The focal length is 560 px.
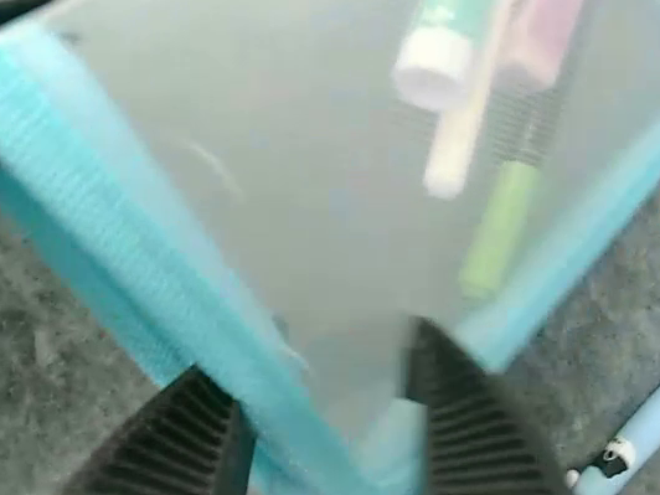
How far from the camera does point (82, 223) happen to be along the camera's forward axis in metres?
0.104

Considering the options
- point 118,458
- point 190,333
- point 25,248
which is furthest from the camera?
point 25,248

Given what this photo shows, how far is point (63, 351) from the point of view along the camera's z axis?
16.4 centimetres

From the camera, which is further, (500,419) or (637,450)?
(637,450)

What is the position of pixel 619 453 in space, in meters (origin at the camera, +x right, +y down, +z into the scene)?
(0.092, 0.065, 0.176)

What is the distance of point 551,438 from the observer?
0.179m

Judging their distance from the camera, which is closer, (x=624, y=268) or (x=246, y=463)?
(x=246, y=463)

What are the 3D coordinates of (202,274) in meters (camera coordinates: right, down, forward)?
(-0.025, 0.005, 0.110)

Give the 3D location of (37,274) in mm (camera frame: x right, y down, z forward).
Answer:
(-85, 8, 165)

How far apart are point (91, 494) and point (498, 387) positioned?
0.071m

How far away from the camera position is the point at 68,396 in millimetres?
163

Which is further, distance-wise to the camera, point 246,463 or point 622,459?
point 622,459

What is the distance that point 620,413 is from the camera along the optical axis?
18.3cm

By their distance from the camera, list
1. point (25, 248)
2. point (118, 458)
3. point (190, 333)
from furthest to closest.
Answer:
point (25, 248), point (190, 333), point (118, 458)

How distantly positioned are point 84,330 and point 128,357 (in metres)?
0.015

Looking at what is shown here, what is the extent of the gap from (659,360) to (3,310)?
206 mm

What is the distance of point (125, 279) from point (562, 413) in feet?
0.470

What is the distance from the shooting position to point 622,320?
0.609 ft

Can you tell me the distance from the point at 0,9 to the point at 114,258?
5.4cm

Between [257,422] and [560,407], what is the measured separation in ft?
0.375

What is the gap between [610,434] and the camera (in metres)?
0.182

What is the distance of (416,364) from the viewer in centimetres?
11.4

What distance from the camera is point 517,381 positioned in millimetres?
180
